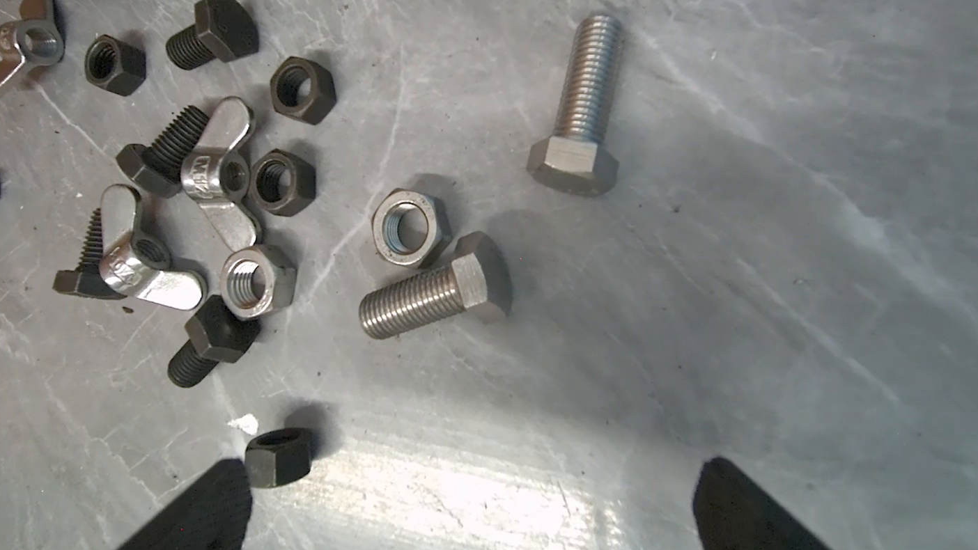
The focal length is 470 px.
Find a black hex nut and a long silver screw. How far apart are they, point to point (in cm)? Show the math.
Black hex nut: pixel (117, 61), depth ≈ 19.8 cm
Long silver screw: pixel (572, 163), depth ≈ 13.2 cm
Offset in the image plane ≈ 18.4 cm
Depth offset = 19.8 − 13.2 = 6.6 cm
Distance = √(offset in the image plane² + depth offset²) = √(18.4² + 6.6²) = 19.5 cm
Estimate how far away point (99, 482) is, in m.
0.197
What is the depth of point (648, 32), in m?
0.153
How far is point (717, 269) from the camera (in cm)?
14.2
